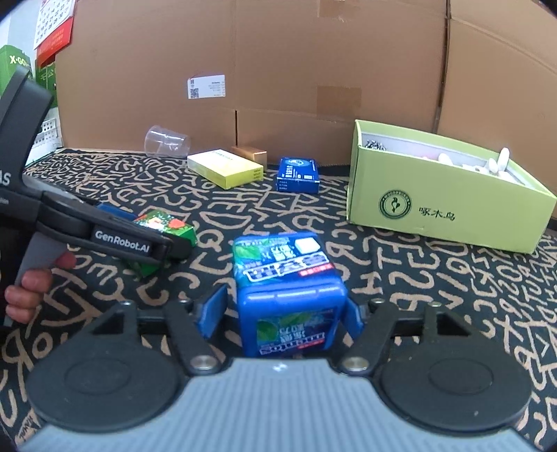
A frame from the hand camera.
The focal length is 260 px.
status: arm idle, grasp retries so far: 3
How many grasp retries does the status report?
3 retries

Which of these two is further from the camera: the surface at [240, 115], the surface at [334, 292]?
surface at [240, 115]

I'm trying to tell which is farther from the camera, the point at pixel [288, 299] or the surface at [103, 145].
surface at [103, 145]

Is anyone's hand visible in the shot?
Yes, there are fingers at the left edge.

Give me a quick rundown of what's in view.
A blue, green and red package sits right in front of the gripper on a patterned cloth. Behind it are an open green box, a few small boxes and a clear cup, with large cardboard sheets along the back. On the left, a hand is working another black gripper near a small green and red item.

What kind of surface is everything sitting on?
A black cloth with a pale leafy vine pattern.

